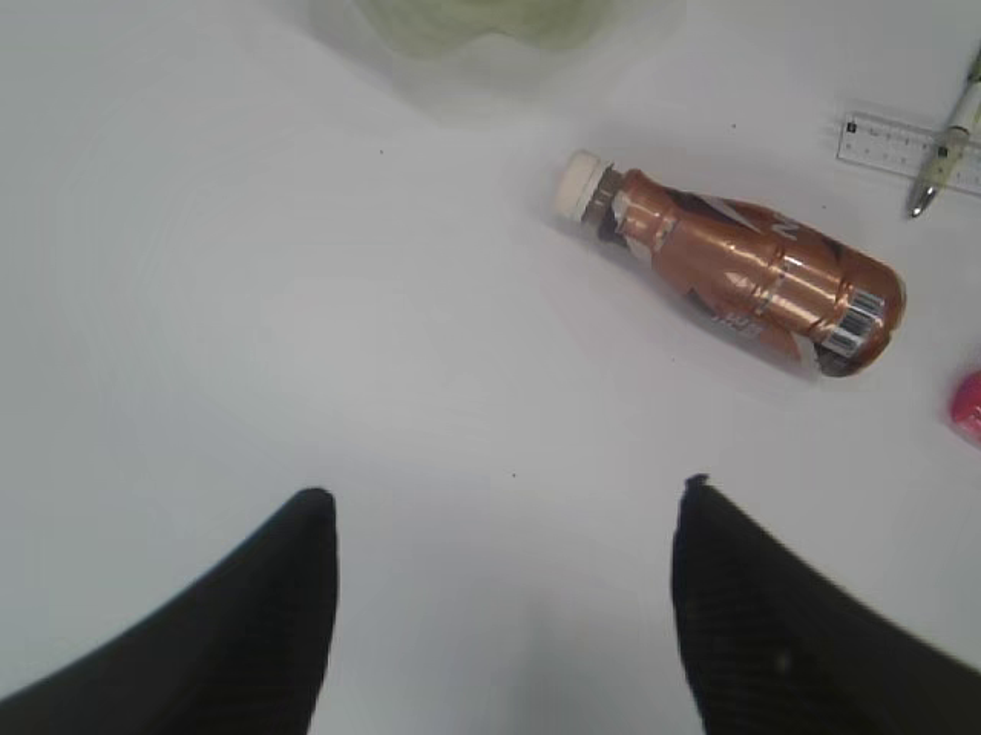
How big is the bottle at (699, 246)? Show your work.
True size ≈ 16.1 cm
Opposite edges: (562, 182), (889, 335)
Apparent size = sqrt((889 - 562)^2 + (335 - 182)^2) = 361 px
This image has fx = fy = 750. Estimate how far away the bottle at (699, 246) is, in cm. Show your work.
Depth = focal length * true size / apparent size = 750 * 16.1 / 361 = 33.4 cm
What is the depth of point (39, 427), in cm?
36.7
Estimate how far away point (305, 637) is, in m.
0.103
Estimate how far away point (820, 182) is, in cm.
40.1
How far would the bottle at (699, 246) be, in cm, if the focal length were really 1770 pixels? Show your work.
Depth = focal length * true size / apparent size = 1770 * 16.1 / 361 = 78.9 cm
